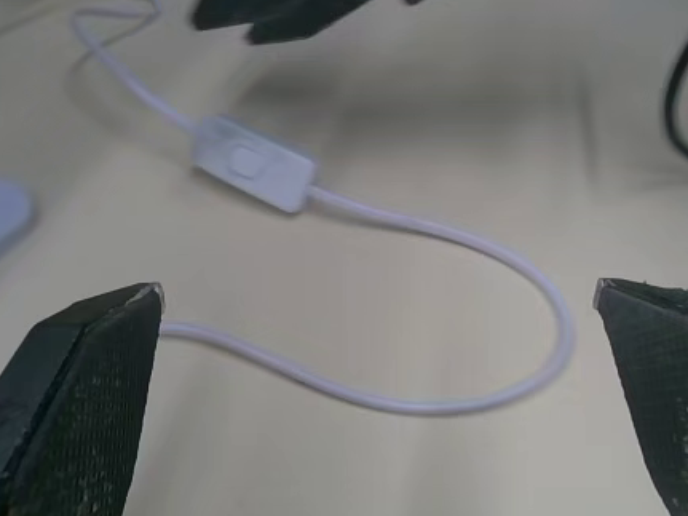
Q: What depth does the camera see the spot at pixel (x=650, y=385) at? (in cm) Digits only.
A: 8.6
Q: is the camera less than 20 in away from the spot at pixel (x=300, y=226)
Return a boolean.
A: true
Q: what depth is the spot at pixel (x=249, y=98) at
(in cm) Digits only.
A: 32.4
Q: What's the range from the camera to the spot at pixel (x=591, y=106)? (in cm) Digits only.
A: 35.1
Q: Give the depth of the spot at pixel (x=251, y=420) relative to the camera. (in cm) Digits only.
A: 19.9
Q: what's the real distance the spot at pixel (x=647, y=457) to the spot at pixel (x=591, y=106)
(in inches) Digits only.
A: 11.9
